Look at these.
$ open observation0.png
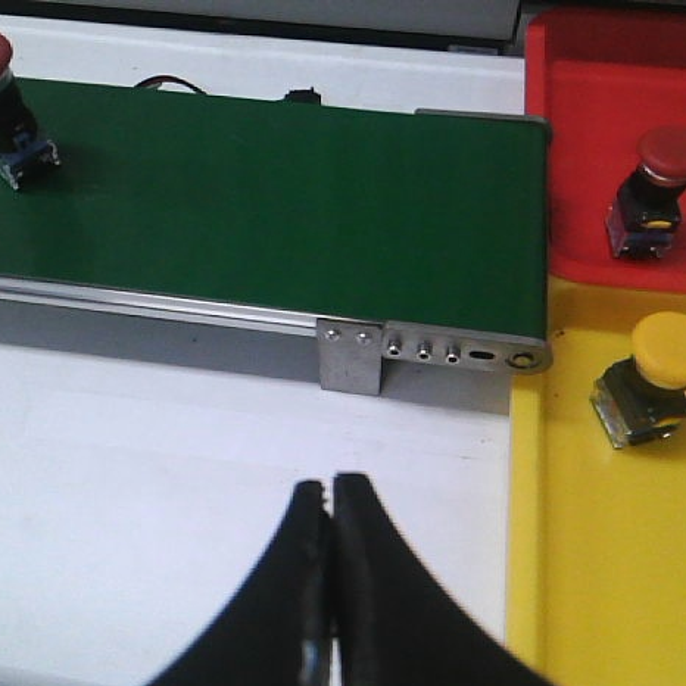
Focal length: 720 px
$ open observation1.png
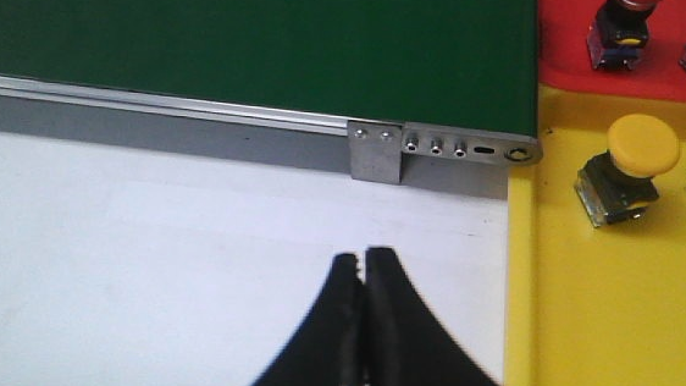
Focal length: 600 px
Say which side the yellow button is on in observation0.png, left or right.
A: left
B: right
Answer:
B
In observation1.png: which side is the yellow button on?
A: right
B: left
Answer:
A
